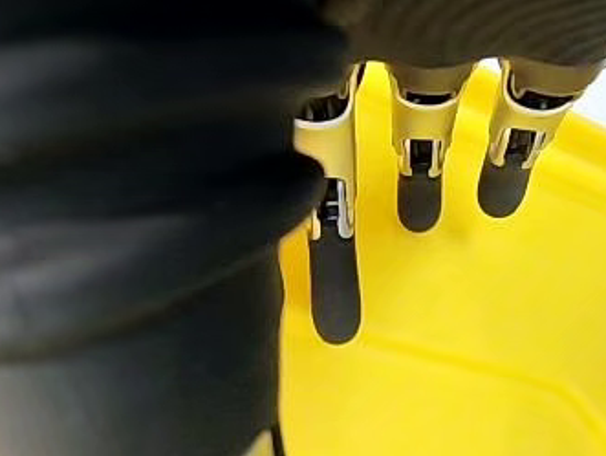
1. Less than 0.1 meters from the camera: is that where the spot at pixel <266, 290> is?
yes
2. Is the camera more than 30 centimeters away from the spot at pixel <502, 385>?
no
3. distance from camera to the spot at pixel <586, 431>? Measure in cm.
The z-distance from the camera to the spot at pixel <586, 431> is 18.3 centimeters.
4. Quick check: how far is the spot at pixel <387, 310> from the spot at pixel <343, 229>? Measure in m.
In the real scene, the spot at pixel <387, 310> and the spot at pixel <343, 229> are separated by 0.046 meters, point to point.
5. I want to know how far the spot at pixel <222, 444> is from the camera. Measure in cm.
Measured from the camera, the spot at pixel <222, 444> is 6.1 centimeters away.
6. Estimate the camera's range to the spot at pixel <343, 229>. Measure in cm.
The camera is separated from the spot at pixel <343, 229> by 14.7 centimeters.
